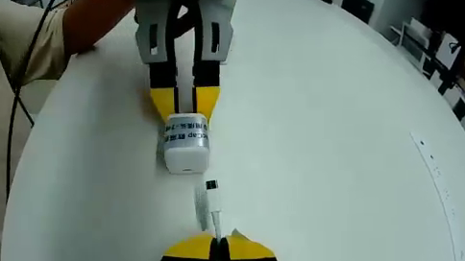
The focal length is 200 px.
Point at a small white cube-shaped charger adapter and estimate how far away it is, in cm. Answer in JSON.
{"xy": [186, 135], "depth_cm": 14.8}
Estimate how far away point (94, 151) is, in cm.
17.6
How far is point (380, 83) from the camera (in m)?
0.333
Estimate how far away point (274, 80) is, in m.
0.273
